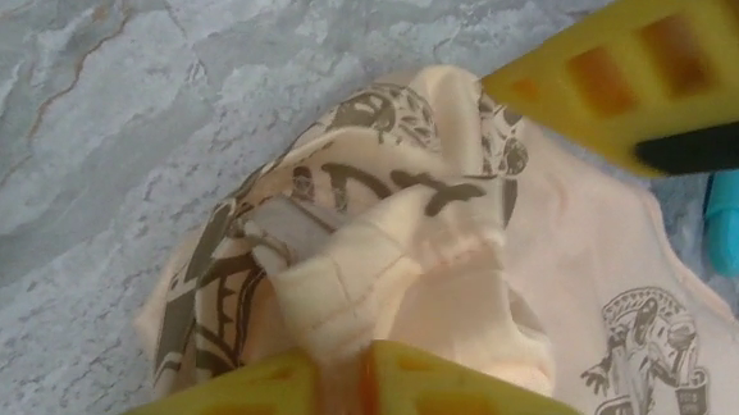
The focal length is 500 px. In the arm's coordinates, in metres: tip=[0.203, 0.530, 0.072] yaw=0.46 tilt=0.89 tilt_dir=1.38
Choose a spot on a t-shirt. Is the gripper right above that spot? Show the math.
T-shirt: pixel (402, 241)
Where the gripper would land: (345, 366)
Offset right in the picture: about 0.013 m
Offset up in the picture: about 0.024 m
Picture right, in the arm's axes = (cos(yaw), sin(yaw)) = (cos(0.46), sin(0.46)) = (0.896, 0.444)
Picture up, in the arm's axes = (-sin(yaw), cos(yaw)) = (-0.444, 0.896)
Move = offset right * picture right + offset up * picture up = 0.013 * (0.896, 0.444) + 0.024 * (-0.444, 0.896) = (0.001, 0.027) m
Goal = tip + move = (0.203, 0.530) + (0.001, 0.027) = (0.204, 0.557) m
Length of the move = sqrt(0.001^2 + 0.027^2) = 0.027 m
Lined up (within 0.02 m)? 0.027 >= 0.02, so no
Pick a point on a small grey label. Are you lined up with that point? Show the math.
Small grey label: pixel (292, 229)
Where the gripper would land: (345, 366)
Offset right in the picture: about -0.009 m
Offset up in the picture: about 0.025 m
Picture right, in the arm's axes = (cos(yaw), sin(yaw)) = (cos(0.46), sin(0.46)) = (0.896, 0.444)
Picture up, in the arm's axes = (-sin(yaw), cos(yaw)) = (-0.444, 0.896)
Move = offset right * picture right + offset up * picture up = -0.009 * (0.896, 0.444) + 0.025 * (-0.444, 0.896) = (-0.019, 0.018) m
Goal = tip + move = (0.203, 0.530) + (-0.019, 0.018) = (0.184, 0.548) m
Length of the move = sqrt((-0.019)^2 + 0.018^2) = 0.026 m
Lined up (within 0.02 m)? 0.026 >= 0.02, so no
